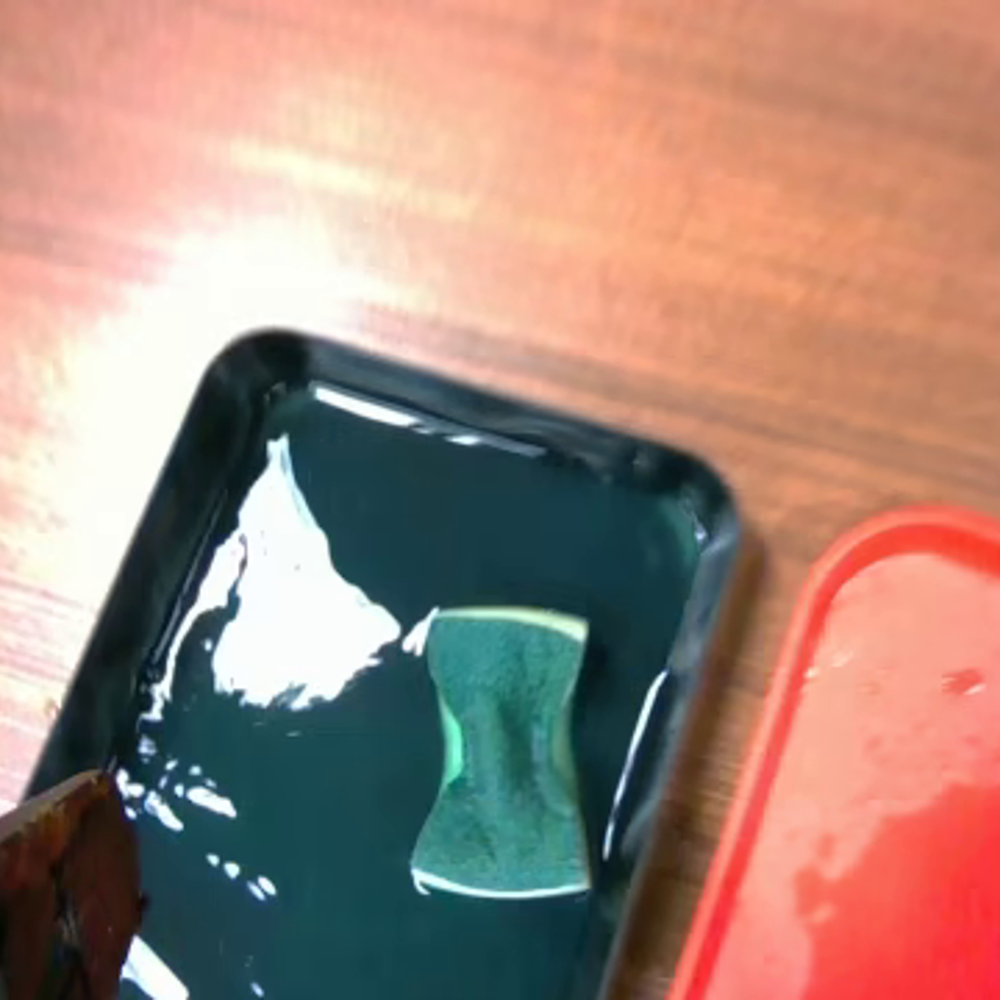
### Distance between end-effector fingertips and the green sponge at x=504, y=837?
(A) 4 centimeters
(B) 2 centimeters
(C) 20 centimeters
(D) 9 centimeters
C

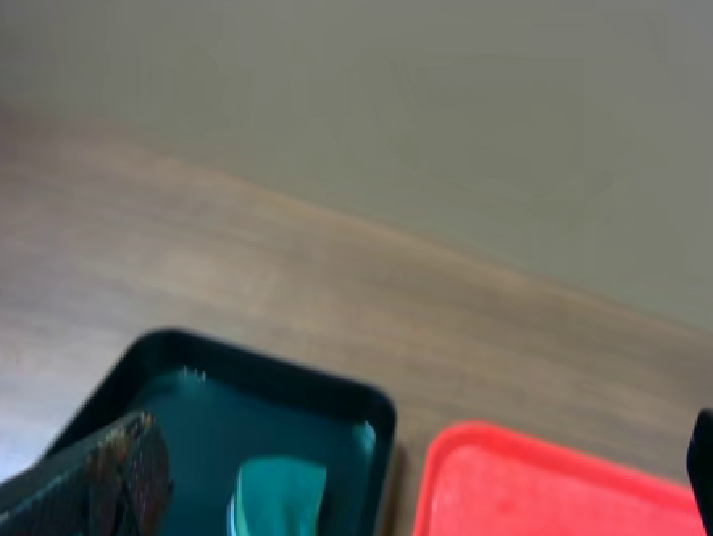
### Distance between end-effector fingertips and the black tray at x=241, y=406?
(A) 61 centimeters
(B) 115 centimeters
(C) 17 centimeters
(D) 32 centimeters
D

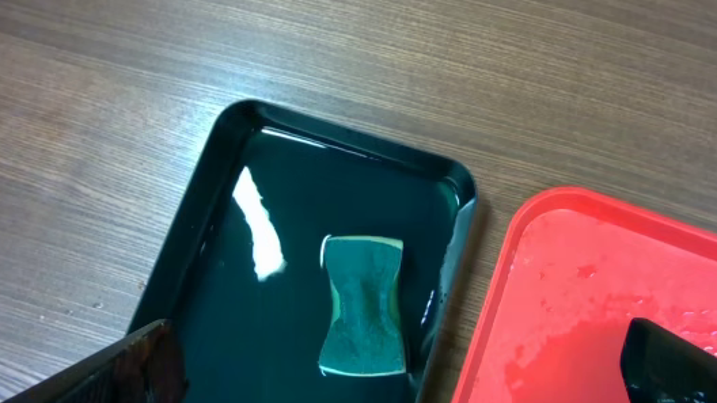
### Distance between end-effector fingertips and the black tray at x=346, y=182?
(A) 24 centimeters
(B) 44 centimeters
A

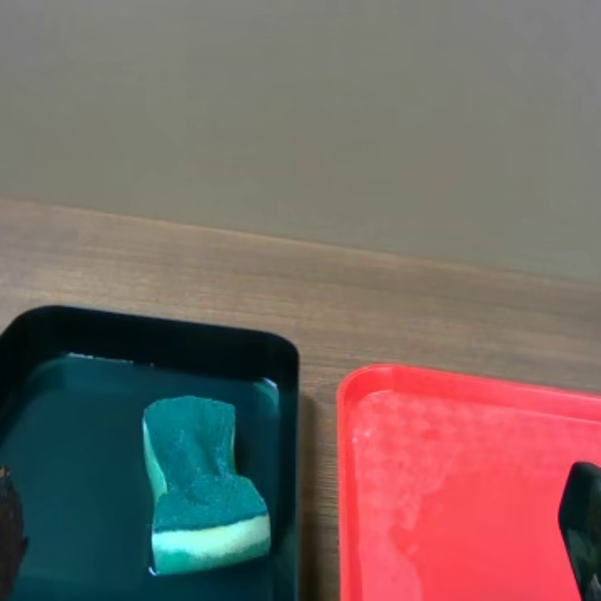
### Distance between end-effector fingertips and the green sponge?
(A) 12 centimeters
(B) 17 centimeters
B

